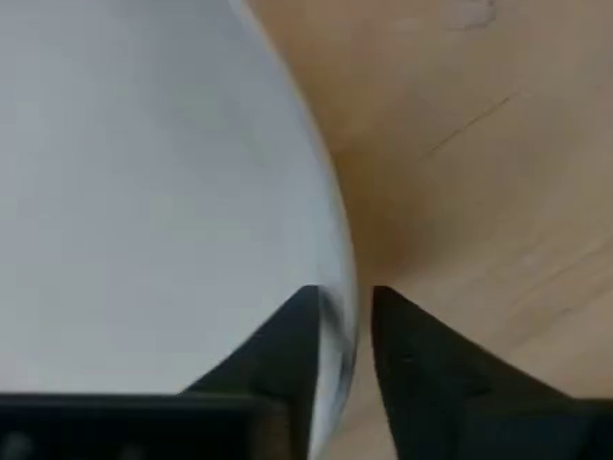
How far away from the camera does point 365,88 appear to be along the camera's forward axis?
0.099m

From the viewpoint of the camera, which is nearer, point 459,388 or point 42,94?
point 459,388

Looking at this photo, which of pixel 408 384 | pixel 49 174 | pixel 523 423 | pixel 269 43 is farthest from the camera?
pixel 49 174

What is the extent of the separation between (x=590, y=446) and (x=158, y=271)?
11.3cm

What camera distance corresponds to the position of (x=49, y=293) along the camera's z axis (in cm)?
14.3

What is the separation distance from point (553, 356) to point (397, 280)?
0.044 metres

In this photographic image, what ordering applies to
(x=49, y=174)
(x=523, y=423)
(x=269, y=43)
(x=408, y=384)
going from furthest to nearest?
1. (x=49, y=174)
2. (x=269, y=43)
3. (x=408, y=384)
4. (x=523, y=423)

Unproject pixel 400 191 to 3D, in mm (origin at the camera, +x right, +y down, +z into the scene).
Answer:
(22, -9, 107)

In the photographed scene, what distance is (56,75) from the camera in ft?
0.366

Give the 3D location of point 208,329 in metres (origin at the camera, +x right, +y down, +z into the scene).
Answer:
(-0.029, 0.029, 0.132)

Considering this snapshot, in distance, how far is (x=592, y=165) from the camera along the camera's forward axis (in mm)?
93

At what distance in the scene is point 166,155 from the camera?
0.370ft

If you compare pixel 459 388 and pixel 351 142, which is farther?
pixel 351 142

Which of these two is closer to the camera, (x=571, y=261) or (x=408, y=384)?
(x=408, y=384)

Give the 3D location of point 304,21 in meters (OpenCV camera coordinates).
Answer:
(0.000, -0.045, 0.096)

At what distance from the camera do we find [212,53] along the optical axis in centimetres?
9.9

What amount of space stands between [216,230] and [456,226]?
0.060 m

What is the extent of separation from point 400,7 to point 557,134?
0.137ft

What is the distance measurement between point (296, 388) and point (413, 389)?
24mm

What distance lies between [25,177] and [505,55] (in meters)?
0.127

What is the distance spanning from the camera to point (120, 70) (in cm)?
10.6

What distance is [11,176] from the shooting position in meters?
0.129

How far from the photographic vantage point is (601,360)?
11.2cm
